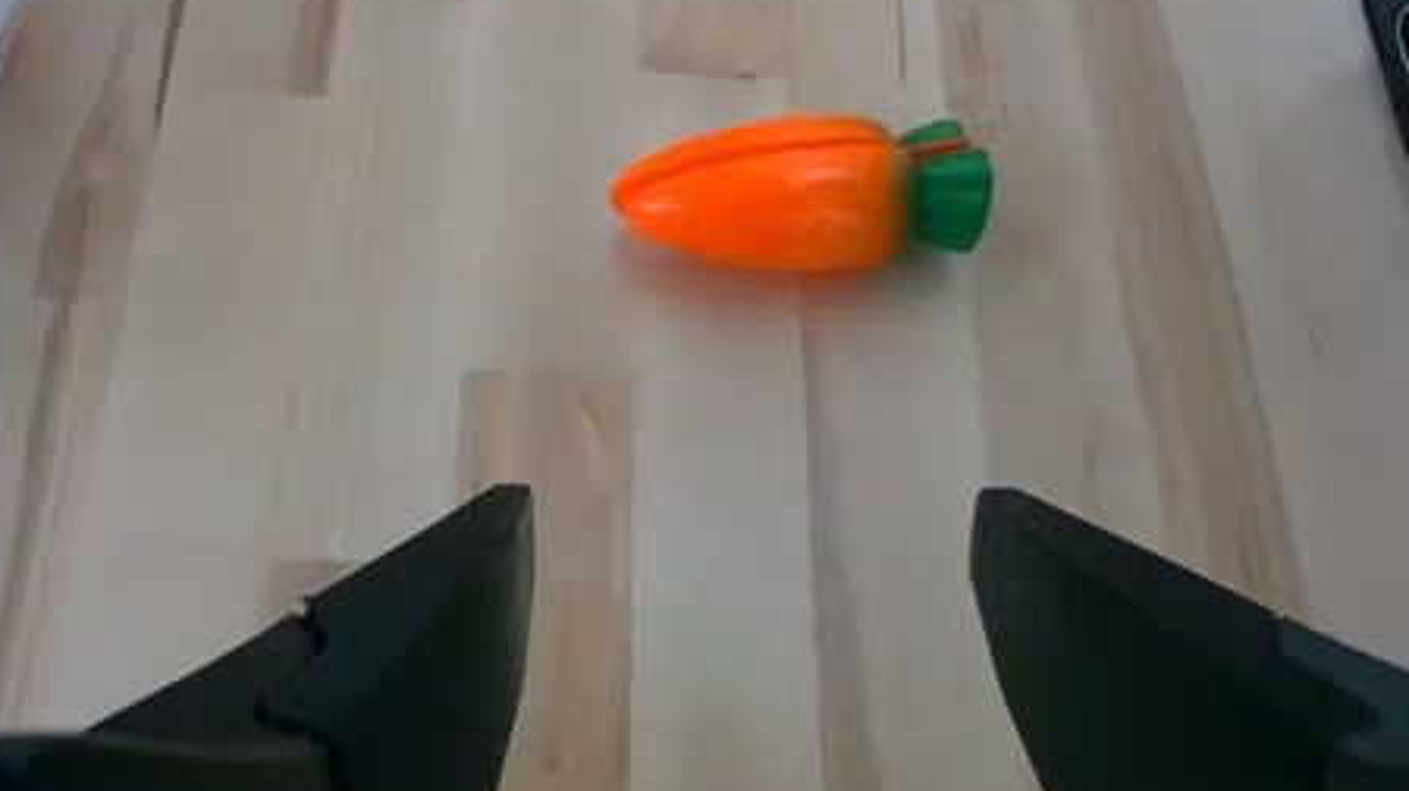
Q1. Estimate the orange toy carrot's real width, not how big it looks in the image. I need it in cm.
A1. 3.7 centimetres

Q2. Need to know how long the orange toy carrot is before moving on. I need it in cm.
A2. 9.2 centimetres

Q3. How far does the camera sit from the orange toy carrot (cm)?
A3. 24.2 centimetres

